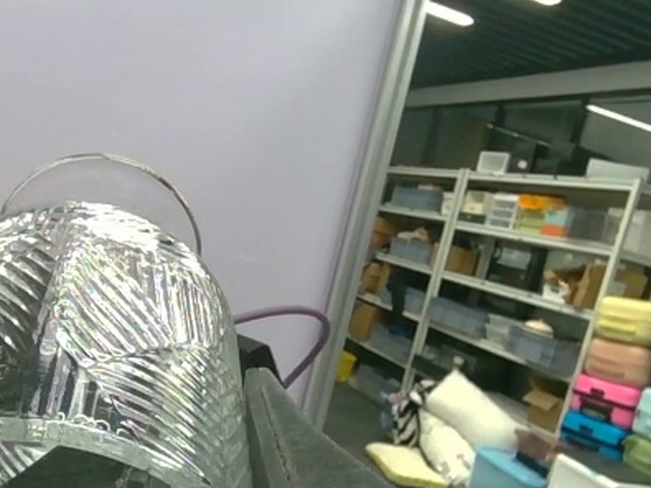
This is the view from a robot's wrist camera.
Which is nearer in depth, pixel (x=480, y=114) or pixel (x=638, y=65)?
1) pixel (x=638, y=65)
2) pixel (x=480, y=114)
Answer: 1)
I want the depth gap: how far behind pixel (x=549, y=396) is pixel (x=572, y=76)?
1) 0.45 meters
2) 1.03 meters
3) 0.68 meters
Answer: 3)
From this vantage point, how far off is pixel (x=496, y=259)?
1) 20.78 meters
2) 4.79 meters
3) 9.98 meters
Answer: 2)
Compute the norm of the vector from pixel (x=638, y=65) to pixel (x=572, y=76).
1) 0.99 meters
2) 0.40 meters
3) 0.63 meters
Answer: 2)
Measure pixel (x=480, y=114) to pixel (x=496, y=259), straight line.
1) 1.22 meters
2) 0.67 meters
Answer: 1)
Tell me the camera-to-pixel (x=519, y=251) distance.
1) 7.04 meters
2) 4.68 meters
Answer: 2)
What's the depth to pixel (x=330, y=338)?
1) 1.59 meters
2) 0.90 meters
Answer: 2)
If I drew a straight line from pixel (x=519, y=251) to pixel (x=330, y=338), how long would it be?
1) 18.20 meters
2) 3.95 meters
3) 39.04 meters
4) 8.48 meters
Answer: 2)
